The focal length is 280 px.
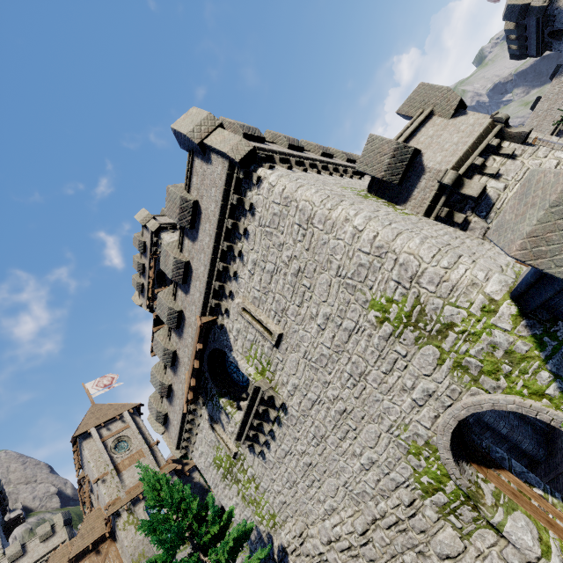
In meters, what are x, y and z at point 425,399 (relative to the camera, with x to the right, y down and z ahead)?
(3.95, 3.25, 7.73)

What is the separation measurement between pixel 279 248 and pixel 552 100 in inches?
1462

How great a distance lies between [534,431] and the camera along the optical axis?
40.8 feet

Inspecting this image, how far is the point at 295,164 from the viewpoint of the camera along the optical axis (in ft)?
38.7

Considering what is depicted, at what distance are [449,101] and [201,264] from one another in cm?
1216

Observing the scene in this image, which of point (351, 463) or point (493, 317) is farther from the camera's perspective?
point (351, 463)

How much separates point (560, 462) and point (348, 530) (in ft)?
27.2

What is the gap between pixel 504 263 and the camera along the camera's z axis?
25.3 ft

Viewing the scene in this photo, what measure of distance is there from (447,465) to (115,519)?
31.2 metres

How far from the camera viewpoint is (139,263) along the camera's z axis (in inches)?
1167

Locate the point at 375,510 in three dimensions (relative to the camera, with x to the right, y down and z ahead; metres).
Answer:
(3.16, 7.72, 9.48)

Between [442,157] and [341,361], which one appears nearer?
[341,361]

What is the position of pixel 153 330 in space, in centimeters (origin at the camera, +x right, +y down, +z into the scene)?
(-1244, 475, 2736)

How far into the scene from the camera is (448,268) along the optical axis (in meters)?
6.84

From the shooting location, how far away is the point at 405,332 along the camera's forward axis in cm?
773

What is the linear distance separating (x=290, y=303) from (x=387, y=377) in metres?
3.99

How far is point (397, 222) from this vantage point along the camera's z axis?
327 inches

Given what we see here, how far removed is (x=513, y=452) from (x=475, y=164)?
12412 millimetres

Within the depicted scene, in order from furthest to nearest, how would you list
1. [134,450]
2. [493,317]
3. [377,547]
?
[134,450] → [377,547] → [493,317]

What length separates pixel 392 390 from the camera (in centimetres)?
831

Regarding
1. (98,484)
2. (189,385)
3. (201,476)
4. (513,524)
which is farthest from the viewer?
(201,476)

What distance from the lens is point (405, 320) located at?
7.66m

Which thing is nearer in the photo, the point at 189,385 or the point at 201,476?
the point at 189,385
